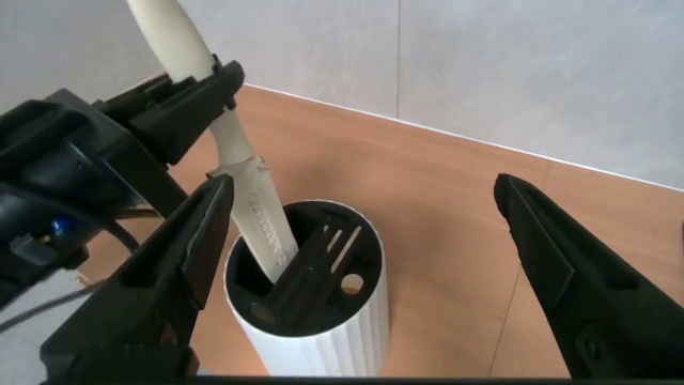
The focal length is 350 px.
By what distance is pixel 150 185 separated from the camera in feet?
0.60

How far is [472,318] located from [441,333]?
0.05 metres

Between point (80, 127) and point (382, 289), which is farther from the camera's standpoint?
point (382, 289)

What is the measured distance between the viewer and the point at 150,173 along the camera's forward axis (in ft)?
0.60

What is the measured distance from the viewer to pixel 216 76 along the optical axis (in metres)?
0.23

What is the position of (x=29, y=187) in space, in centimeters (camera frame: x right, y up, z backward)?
(-14.8, 0.2, -16.4)

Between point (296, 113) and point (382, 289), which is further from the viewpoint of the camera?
point (296, 113)

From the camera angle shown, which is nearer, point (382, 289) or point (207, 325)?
point (382, 289)

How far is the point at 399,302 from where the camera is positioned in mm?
506

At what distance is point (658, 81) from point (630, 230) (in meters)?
0.23

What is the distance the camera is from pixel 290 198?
0.68 meters

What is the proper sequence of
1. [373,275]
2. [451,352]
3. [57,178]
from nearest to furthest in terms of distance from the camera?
[57,178]
[373,275]
[451,352]

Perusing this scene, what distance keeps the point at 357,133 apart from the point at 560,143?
15.77 inches

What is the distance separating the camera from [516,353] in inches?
17.41

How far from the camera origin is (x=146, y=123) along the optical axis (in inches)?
7.55

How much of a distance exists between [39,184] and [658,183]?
0.80 meters

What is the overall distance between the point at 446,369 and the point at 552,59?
484 millimetres

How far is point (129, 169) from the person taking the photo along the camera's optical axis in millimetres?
175

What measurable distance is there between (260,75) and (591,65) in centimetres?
72.8

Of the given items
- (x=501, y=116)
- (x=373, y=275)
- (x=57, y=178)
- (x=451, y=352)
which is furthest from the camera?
(x=501, y=116)

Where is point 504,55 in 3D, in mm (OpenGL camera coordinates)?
(271, 225, -573)

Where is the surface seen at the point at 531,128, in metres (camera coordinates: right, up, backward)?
(0.348, 0.114, -0.632)

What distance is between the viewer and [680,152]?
0.54m
